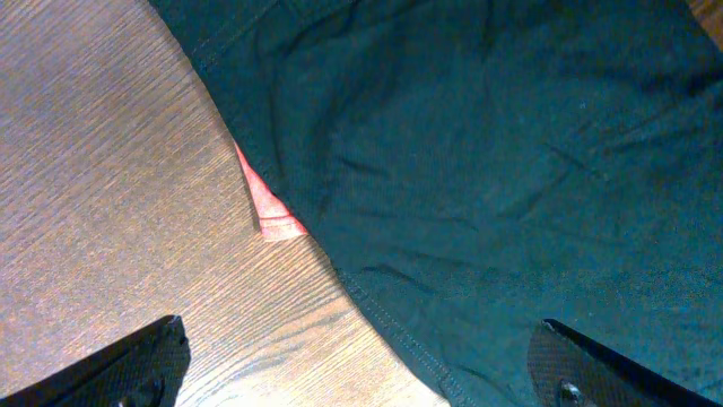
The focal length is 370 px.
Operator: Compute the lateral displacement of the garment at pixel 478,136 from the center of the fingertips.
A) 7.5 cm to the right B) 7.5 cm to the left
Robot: A)
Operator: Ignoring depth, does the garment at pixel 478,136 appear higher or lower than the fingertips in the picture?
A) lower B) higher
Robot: B)
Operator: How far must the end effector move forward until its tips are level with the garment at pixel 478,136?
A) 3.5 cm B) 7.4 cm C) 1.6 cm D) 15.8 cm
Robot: D)
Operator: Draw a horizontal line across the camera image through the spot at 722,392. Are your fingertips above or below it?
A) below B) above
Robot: B)
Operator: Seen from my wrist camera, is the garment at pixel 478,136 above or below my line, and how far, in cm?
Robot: 1.3 cm up
